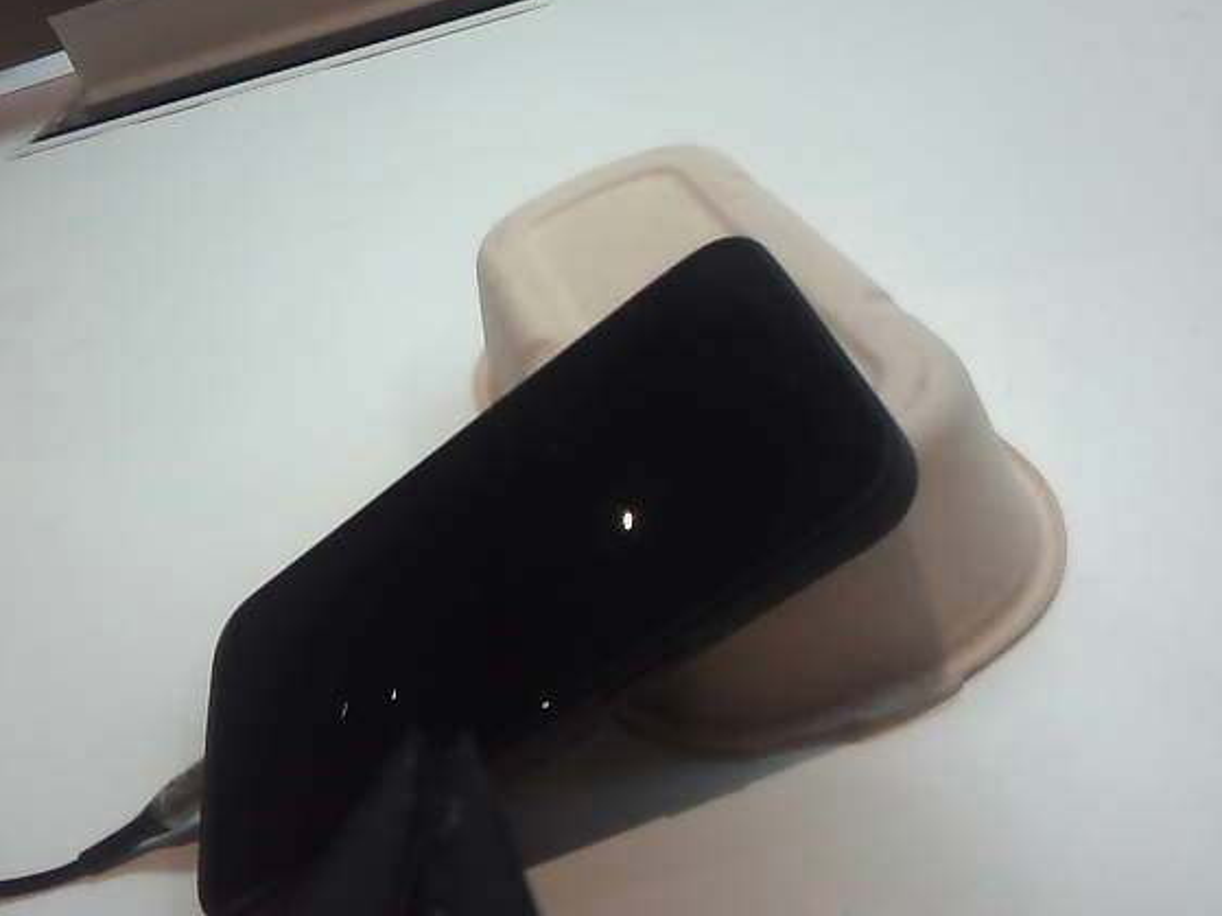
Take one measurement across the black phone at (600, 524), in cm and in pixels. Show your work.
Physical size: about 16.1 cm
Edge pixels: (203, 805), (843, 354)
Size in the image = sqrt((843 - 203)^2 + (805 - 354)^2) = 783 px
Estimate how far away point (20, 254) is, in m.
0.55
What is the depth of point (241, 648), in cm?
23.4
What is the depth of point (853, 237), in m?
0.33
